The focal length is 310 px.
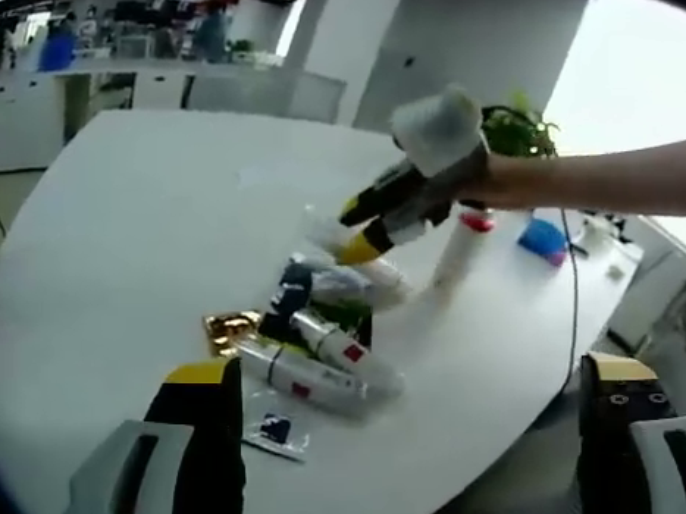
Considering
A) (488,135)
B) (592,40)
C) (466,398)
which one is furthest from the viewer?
(592,40)

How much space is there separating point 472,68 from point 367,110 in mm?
1441

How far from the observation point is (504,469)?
0.218 m

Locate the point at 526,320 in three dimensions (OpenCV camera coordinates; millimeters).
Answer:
(280, 107, 418)

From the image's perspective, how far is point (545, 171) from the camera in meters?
0.229

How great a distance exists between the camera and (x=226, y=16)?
9.599 feet

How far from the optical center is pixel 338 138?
1028mm

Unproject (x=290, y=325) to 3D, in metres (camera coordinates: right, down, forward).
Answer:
(-0.055, 0.069, 0.310)

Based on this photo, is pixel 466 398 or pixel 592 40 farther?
pixel 592 40

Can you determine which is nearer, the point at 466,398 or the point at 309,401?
the point at 309,401

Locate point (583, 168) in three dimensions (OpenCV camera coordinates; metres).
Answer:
(0.215, -0.078, 0.210)

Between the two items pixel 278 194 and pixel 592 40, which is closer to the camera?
pixel 278 194

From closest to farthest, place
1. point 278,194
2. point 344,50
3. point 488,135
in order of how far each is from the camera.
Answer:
1. point 278,194
2. point 488,135
3. point 344,50

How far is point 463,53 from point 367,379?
3059 mm

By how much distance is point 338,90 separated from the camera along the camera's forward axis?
73.62 inches

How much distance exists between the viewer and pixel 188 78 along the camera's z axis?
1678 millimetres

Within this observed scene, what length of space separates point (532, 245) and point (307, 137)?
0.742m

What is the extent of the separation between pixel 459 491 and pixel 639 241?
7.451 ft

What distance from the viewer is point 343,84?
6.095 ft

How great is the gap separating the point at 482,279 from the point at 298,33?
113.66 inches

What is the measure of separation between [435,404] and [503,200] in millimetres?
211

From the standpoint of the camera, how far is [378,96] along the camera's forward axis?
10.675 feet

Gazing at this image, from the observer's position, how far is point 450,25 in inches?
91.80
